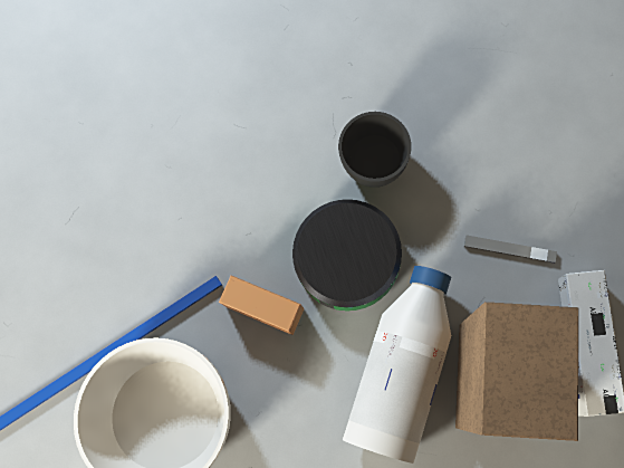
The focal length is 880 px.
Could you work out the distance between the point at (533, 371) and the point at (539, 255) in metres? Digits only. 0.190
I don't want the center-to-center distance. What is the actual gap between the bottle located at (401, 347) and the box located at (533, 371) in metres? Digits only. 0.008
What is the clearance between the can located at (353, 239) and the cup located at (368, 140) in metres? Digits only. 0.014
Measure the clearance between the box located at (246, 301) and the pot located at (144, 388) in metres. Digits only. 0.039
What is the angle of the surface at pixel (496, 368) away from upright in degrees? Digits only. 90
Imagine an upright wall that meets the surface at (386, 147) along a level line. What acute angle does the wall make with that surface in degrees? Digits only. 89
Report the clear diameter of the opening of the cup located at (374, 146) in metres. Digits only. 0.052
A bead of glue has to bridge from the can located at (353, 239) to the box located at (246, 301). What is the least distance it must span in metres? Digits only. 0.011
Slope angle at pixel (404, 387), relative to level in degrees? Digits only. 9
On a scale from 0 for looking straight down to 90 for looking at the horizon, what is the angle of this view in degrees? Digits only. 11
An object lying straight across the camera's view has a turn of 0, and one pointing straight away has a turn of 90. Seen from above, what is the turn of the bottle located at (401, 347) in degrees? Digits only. 71
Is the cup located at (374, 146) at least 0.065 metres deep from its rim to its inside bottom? No.
